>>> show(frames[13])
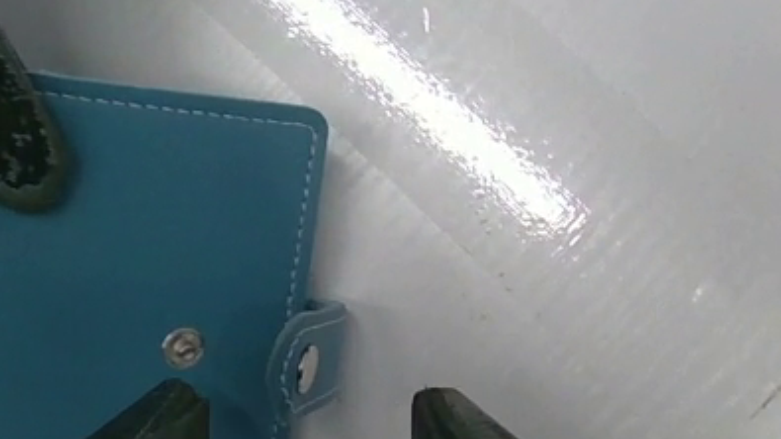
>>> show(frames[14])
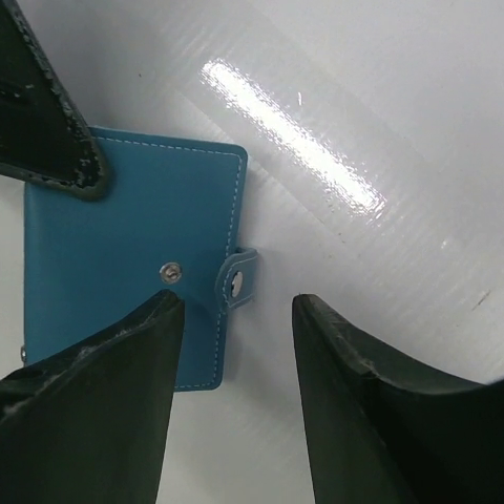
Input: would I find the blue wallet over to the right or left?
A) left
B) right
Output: A) left
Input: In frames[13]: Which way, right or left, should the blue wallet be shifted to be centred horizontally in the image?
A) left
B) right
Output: B) right
